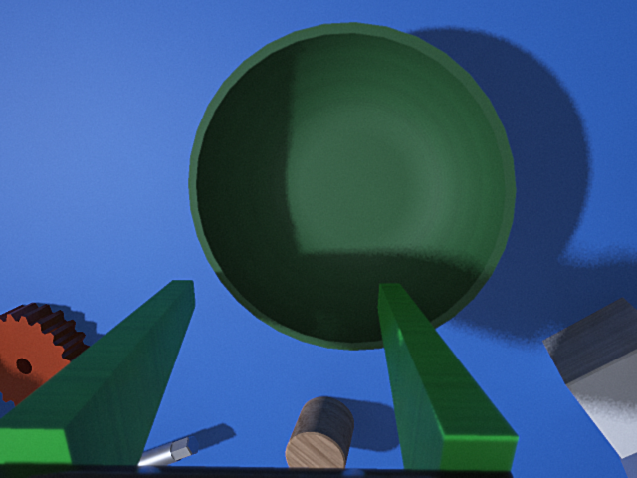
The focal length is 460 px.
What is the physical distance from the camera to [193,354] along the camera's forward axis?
0.217 meters

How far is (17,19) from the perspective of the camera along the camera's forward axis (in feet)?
0.632

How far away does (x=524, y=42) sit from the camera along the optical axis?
0.156m

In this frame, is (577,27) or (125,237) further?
(125,237)

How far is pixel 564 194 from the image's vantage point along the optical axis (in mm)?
165

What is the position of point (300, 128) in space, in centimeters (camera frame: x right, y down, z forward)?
(-0.7, -4.2, 17.4)

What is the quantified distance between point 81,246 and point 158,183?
0.173 ft

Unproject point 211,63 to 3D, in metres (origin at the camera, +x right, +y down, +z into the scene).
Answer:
(-0.042, -0.069, 0.180)

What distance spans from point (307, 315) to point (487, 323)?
0.072 meters

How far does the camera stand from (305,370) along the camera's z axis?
20.7 cm

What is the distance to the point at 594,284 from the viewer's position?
171mm

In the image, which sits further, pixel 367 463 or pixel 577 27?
pixel 367 463

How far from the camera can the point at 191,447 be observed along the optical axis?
212mm

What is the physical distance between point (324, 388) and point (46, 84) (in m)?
0.179

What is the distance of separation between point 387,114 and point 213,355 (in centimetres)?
13.3

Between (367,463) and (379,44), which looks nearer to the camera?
(379,44)

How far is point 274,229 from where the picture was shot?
0.184 m

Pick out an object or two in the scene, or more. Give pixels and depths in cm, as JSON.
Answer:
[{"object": "cube", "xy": [602, 369], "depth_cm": 14.6}, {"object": "bowl", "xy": [350, 182], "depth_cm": 17.6}, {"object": "cylinder", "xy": [320, 435], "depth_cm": 18.3}, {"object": "gear", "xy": [34, 349], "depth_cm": 21.8}]
